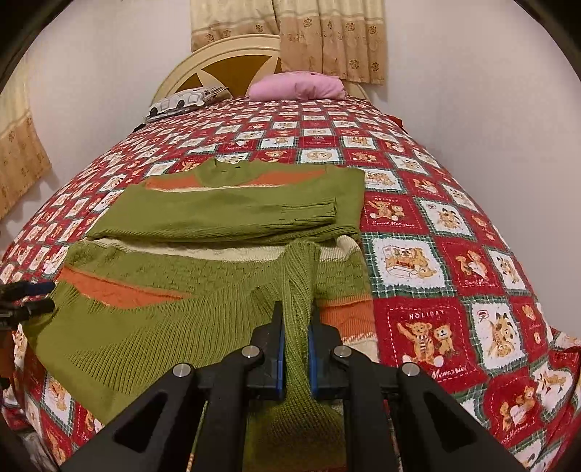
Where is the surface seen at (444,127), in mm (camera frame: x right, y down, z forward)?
(1185, -950, 1228)

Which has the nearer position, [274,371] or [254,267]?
[274,371]

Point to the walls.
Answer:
(472, 73)

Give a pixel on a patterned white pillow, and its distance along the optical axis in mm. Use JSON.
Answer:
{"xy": [182, 102], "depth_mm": 1084}

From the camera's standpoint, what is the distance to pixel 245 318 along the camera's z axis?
5.98 inches

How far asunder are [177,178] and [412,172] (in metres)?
0.429

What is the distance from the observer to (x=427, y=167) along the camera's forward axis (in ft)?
1.263

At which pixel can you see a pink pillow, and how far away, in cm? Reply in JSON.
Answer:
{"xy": [298, 85], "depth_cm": 92.4}

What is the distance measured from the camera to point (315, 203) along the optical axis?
237 millimetres

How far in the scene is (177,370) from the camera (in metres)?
0.063

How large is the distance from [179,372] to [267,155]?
1.361 feet

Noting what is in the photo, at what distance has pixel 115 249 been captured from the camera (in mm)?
216

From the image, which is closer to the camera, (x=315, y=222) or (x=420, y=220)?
(x=315, y=222)

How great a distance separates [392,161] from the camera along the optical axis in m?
0.376

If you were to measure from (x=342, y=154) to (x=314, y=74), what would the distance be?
1179mm

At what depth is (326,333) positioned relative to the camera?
0.303 ft

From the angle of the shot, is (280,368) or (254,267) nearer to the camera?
(280,368)

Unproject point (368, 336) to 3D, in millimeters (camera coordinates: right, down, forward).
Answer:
(49, 56, 130)

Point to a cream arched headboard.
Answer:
(218, 58)

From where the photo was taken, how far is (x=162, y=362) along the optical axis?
0.389 feet

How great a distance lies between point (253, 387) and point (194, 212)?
23.2cm
